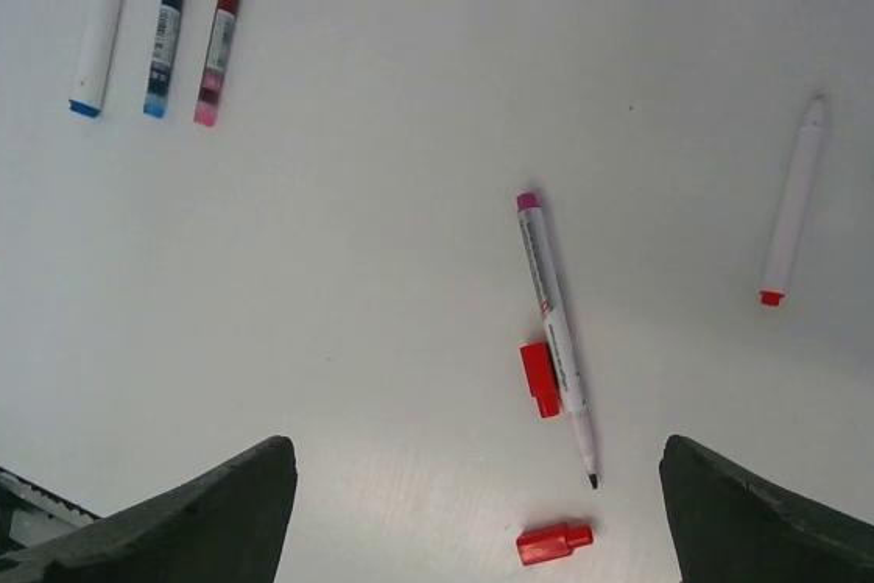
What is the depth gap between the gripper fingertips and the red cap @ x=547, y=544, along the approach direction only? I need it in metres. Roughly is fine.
0.03

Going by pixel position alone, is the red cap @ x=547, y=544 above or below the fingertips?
Below.

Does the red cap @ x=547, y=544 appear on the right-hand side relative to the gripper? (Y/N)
Y.

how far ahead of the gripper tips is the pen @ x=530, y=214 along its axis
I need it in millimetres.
146

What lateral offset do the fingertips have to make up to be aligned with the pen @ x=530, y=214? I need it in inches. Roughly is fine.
1 right

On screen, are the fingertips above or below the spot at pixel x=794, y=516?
Above.

